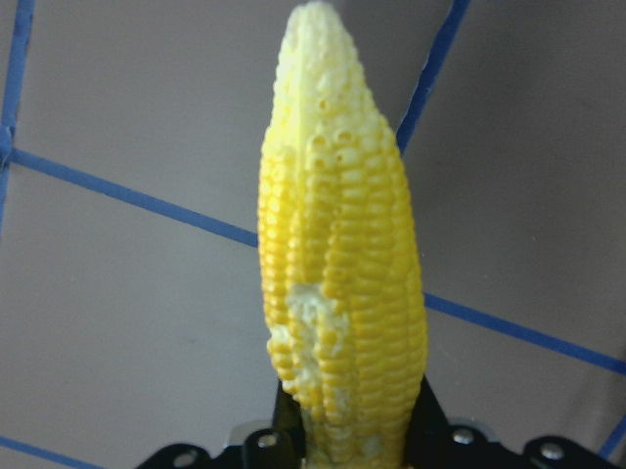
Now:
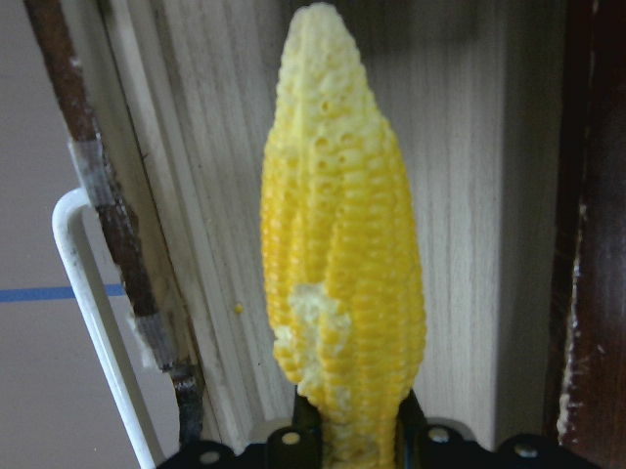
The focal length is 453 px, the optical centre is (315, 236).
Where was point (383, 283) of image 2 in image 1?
moved
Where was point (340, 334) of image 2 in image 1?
moved
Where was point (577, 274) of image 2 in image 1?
out of view
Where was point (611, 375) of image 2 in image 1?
out of view
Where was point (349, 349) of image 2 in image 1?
moved
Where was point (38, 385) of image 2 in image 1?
hidden
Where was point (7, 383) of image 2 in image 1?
hidden
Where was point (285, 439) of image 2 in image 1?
on the gripper
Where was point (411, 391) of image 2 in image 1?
on the gripper
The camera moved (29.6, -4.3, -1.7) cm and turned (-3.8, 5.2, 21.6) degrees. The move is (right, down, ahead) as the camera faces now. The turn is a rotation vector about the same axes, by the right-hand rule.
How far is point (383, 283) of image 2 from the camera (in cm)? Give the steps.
Same point in image 1: it moved, so can't triangulate
Depth ≈ 11.5 cm
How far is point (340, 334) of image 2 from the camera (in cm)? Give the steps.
Same point in image 1: it moved, so can't triangulate
Depth ≈ 11.6 cm
